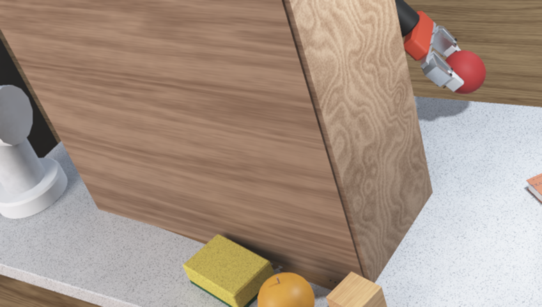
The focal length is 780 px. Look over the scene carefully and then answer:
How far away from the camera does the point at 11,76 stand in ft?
7.57

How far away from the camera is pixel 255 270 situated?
1.00 m

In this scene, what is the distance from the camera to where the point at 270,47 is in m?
0.79

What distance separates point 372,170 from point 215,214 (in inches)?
9.82

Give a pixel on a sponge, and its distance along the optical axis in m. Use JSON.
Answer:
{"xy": [228, 272], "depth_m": 1.016}

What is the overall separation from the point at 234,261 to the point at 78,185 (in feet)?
1.40

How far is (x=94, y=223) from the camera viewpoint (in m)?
1.24

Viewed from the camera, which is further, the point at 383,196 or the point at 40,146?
the point at 40,146

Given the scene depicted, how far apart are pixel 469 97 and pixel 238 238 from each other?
1.63 meters

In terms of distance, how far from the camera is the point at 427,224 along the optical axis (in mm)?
1035

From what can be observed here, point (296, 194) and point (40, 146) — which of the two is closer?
point (296, 194)

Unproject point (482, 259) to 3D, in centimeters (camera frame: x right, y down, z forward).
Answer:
(26.1, 13.1, 96.3)

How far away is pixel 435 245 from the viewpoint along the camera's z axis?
100.3 centimetres

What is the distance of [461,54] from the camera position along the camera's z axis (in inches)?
43.77

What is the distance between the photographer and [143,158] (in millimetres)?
1079

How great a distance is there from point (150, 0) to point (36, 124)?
166.6 cm

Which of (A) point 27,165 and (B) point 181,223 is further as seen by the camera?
(A) point 27,165

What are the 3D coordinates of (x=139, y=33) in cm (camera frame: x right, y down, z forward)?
(-15.1, -13.8, 90.0)
